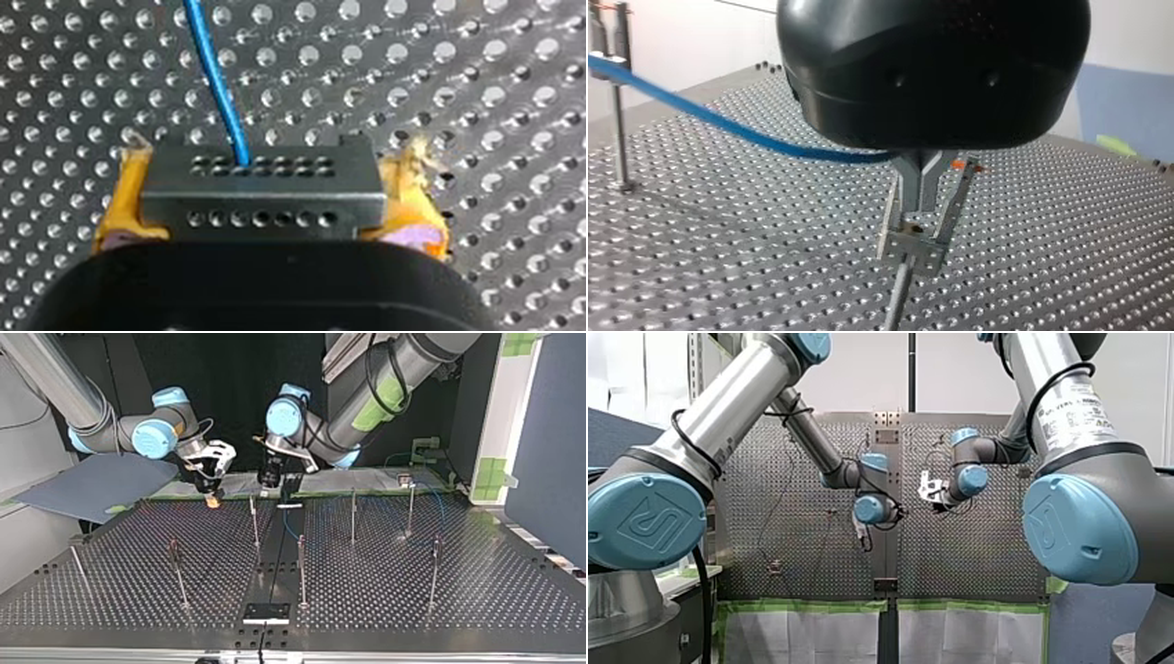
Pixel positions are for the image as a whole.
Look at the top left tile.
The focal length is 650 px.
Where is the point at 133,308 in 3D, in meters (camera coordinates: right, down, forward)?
(-0.019, 0.017, 0.077)

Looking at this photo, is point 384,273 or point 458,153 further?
point 458,153

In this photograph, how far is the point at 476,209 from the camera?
0.31 m

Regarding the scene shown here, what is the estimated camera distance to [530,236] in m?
0.31

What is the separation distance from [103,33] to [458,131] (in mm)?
179

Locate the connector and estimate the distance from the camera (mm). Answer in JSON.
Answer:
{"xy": [258, 186], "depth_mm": 113}

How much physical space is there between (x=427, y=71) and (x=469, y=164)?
0.05 m

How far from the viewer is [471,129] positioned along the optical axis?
294 mm

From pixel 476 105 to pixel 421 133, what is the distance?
27 mm

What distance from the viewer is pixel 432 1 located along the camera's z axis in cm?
27.8

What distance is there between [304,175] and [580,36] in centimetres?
19.6

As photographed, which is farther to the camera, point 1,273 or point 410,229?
point 1,273

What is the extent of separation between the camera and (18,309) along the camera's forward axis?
0.42 m

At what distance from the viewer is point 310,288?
0.267 feet

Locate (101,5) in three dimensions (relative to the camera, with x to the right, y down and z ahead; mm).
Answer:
(-95, -79, 319)

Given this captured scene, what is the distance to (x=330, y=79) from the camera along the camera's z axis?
30.3cm

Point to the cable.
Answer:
(194, 18)

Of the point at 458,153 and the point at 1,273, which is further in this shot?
the point at 1,273

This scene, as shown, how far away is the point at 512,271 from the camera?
31.4 centimetres
